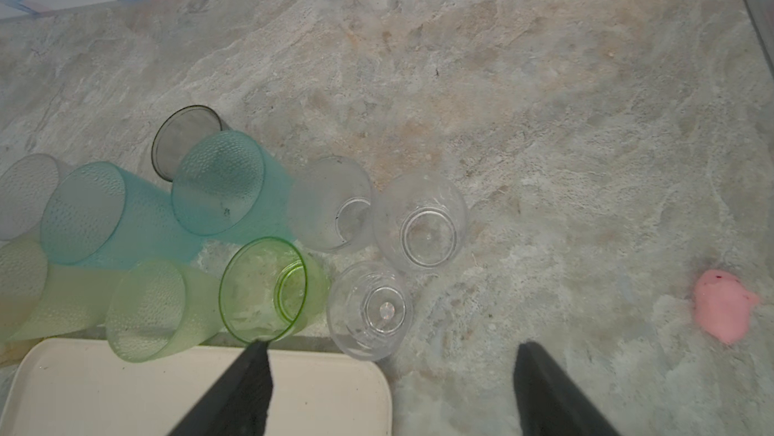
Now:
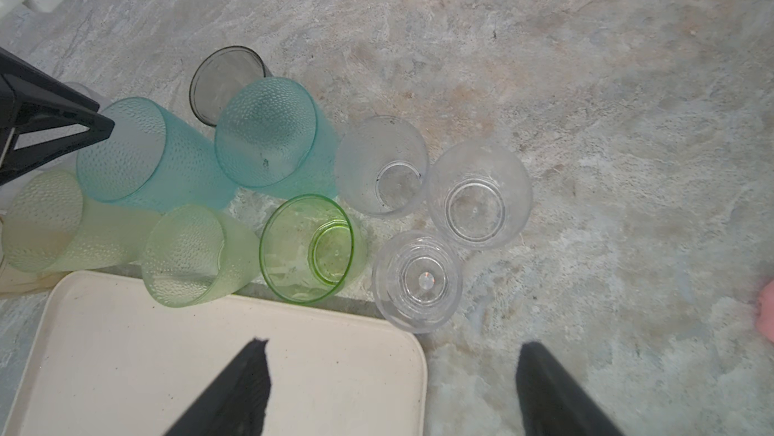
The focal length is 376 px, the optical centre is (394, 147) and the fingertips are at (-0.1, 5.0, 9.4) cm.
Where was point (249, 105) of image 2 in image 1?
[205, 159]
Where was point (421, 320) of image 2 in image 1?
[384, 350]
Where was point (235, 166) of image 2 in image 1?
[192, 217]
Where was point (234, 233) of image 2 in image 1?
[198, 284]
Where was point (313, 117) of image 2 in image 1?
[262, 164]
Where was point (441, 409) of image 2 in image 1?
out of view
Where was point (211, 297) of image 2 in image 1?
[175, 349]
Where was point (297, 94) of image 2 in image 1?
[249, 144]
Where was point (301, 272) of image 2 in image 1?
[267, 315]
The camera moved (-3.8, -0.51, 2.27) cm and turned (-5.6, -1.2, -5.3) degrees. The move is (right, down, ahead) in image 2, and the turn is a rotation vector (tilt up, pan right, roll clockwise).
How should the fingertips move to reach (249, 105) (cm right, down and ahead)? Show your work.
Same point in image 1: (205, 159)
Lens distortion: small
Corrected for the turn = (205, 159) rotated by (5.6, 1.2, 5.3) degrees = (215, 105)
Parallax in x = 215 - 249 = -34 px
Pixels from centre = 215 - 394 = -179 px
Depth = (focal length · move right - pixels from centre · move ahead) / parallax = (376 · (-3.8) - (-179) · 2.27) / (-34) = (-1428.8 - (-406.33)) / (-34) = -1022.47 / (-34) = 30.1 cm
Right of the camera ≈ -11.5 cm
Down from the camera ≈ -3.2 cm
Offset = (right, down, depth) - fingertips = (-11.5, -3.2, 30.1) - (-0.1, 5.0, 9.4) = (-11.4, -8.2, 20.7) cm
If I closed now, would that point be between the fingertips? no
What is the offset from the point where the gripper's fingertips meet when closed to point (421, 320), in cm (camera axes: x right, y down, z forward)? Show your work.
Same point in image 1: (384, 350)
Lens distortion: small
Corrected for the turn = (384, 350) rotated by (5.6, 1.2, 5.3) degrees = (376, 303)
Parallax in x = 376 - 421 = -45 px
Pixels from centre = 376 - 394 = -18 px
Depth = (focal length · move right - pixels from centre · move ahead) / parallax = (376 · (-3.8) - (-18) · 2.27) / (-45) = (-1428.8 - (-40.86)) / (-45) = -1387.94 / (-45) = 30.8 cm
Right of the camera ≈ 2.2 cm
Down from the camera ≈ 13.3 cm
Offset = (right, down, depth) - fingertips = (2.2, 13.3, 30.8) - (-0.1, 5.0, 9.4) = (2.3, 8.3, 21.4) cm
If I closed now, would that point be between the fingertips? no
